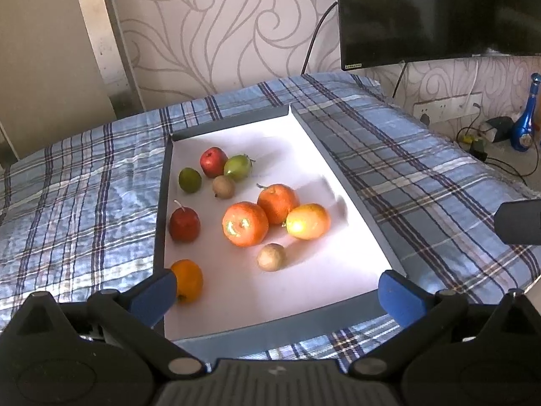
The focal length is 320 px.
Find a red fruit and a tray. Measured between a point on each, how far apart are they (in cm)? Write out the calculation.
Red fruit: at (212, 162), depth: about 35.8 cm
Tray: at (249, 310), depth: about 23.4 cm
Offset in the image plane: about 14.0 cm
Depth offset = 35.8 - 23.4 = 12.4 cm
Distance = sqrt(offset in the image plane^2 + depth offset^2) = sqrt(14.0^2 + 12.4^2) = 18.7 cm
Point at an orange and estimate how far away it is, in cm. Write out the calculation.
Position in the image: (245, 221)
Edges: (222, 224), (268, 224)
Size in pixels = 268 - 222 = 46 px
Physical size: about 4.0 cm
Depth = focal length * physical size / size in pixels = 320 * 4.0 / 46 = 27.8 cm
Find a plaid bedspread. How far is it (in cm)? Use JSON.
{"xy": [64, 222], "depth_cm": 35.4}
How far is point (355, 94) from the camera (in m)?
0.509
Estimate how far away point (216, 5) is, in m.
0.562
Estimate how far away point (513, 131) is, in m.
0.941
